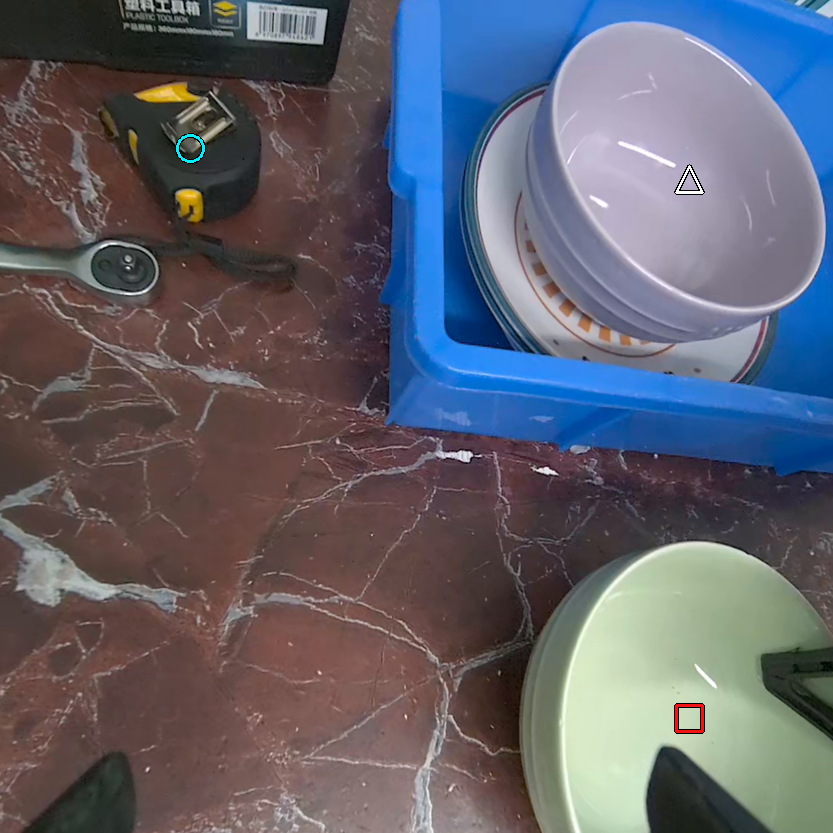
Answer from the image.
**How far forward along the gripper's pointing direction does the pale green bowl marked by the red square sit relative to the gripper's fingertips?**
5.3 inches

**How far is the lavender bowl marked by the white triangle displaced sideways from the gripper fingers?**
right: 6.9 inches

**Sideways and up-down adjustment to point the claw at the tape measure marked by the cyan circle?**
left: 3.7 inches / up: 3.6 inches

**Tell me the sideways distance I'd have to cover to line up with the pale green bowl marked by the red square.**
right: 6.1 inches

